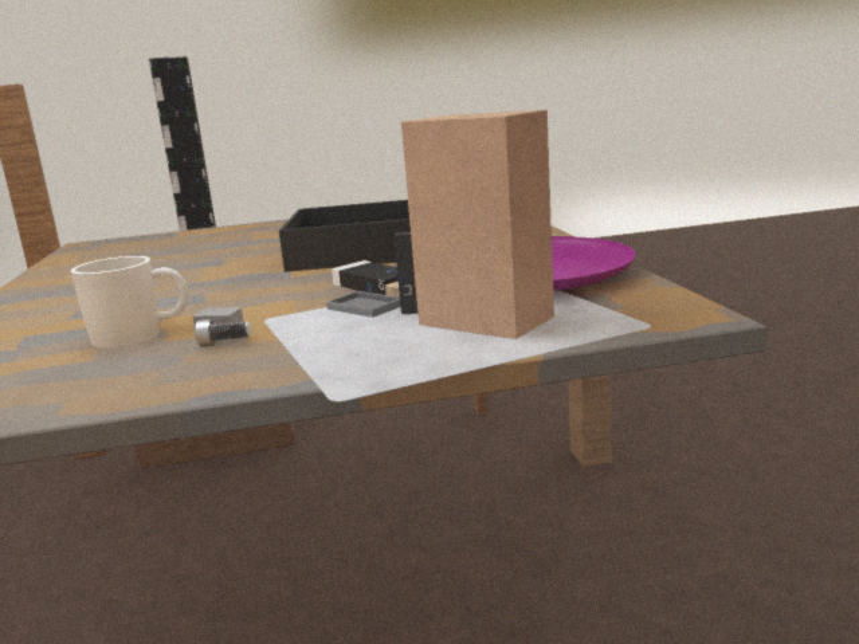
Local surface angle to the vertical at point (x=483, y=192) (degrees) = 0
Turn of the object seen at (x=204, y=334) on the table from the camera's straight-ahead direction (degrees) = 89
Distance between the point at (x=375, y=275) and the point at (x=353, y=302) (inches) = 2.4
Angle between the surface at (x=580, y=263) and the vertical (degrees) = 87
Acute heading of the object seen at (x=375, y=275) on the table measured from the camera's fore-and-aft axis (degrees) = 39
